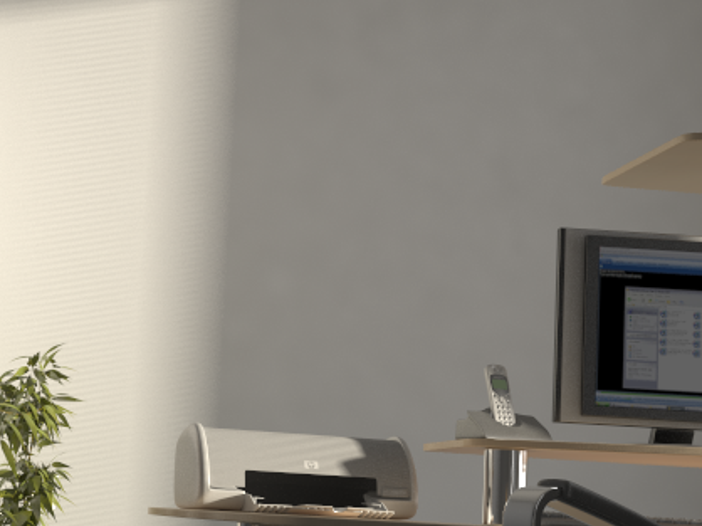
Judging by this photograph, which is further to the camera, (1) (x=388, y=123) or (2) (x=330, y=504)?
(1) (x=388, y=123)

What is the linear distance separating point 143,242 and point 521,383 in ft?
3.97

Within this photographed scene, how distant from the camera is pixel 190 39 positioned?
176 inches

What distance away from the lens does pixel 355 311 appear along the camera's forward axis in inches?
175

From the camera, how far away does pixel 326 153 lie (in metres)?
4.51

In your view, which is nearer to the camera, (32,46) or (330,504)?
(330,504)

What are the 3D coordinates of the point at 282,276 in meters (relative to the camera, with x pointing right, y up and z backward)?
(-0.20, -0.04, -4.42)

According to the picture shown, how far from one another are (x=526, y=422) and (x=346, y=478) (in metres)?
0.36

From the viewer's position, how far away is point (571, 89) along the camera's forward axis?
4716mm

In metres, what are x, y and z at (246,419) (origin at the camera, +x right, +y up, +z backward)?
(-0.31, -0.46, -4.33)

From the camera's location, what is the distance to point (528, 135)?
184 inches

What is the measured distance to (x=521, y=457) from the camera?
2.75 metres

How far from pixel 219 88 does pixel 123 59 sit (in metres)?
0.30

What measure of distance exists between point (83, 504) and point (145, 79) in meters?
1.27

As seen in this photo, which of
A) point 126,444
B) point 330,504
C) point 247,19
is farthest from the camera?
point 247,19

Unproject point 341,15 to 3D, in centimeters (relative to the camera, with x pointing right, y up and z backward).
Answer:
(-3, 75, -459)

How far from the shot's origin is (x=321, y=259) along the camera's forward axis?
14.6 feet

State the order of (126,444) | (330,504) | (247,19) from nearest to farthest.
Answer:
1. (330,504)
2. (126,444)
3. (247,19)

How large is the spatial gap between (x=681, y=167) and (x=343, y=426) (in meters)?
1.64

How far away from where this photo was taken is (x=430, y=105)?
4.61 m

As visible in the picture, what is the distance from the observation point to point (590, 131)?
4.71m

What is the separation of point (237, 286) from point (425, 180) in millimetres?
664

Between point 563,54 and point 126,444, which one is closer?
point 126,444
